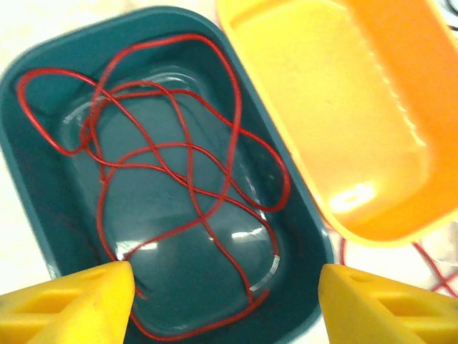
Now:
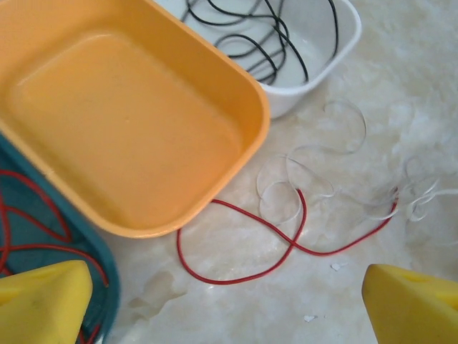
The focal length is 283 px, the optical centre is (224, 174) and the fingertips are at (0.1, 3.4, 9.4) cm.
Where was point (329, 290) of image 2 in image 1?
out of view
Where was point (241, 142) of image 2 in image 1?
[430, 171]
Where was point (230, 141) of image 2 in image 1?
[420, 164]
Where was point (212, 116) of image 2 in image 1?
[410, 128]
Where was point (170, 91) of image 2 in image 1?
[375, 86]
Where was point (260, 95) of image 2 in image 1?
out of view
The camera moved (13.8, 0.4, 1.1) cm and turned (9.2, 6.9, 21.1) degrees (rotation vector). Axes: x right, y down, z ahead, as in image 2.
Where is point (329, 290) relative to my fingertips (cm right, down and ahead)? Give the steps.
In image 1: out of view, so can't triangulate
Estimated depth ≈ 24.4 cm
Right of the camera ≈ 9.2 cm
Down from the camera ≈ 10.1 cm
From the fingertips = (right, down, depth) − fingertips = (9.2, 10.1, 24.4) − (0.1, 3.4, 9.4) = (9.1, 6.7, 15.0) cm
Between the fingers? no
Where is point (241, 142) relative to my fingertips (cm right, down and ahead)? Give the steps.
In image 1: (430, 171)
Lens distortion: small
Corrected for the turn = (430, 171) rotated by (-9.2, -6.9, -21.1) degrees = (376, 152)
Parallax in x = 376 − 241 = 135 px
Pixels from centre = 376 − 224 = 152 px
Depth = (focal length × move right − pixels from centre × move ahead) / parallax = (283 × 13.8 − 152 × 1.1) / 135 = (3905.4 − 167.2) / 135 = 3738.2 / 135 = 27.7 cm
Right of the camera = (x − centre x) × depth / focal length = (241 − 224) × 27.7 / 283 = 1.7 cm
Down from the camera = (y − centre y) × depth / focal length = (142 − 174) × 27.7 / 283 = -3.1 cm
From the fingertips = (right, down, depth) − fingertips = (1.7, -3.1, 27.7) − (0.1, 3.4, 9.4) = (1.6, -6.5, 18.3) cm
Between the fingers? no
